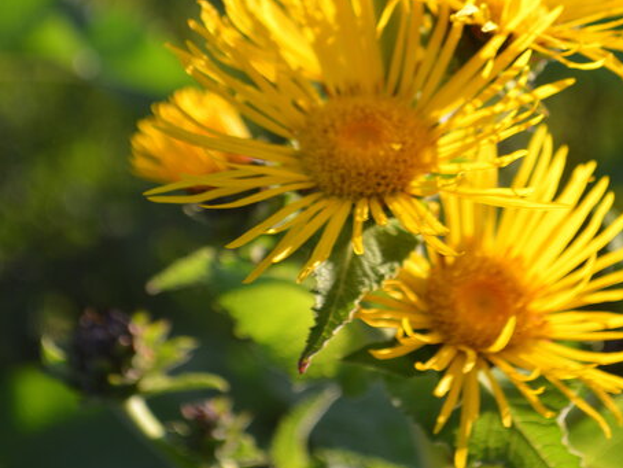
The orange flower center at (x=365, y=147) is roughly 2.3 centimetres across.
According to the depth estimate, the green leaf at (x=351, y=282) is 29.1 centimetres from the camera.
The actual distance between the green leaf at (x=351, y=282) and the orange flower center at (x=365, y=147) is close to 2.8 centimetres.
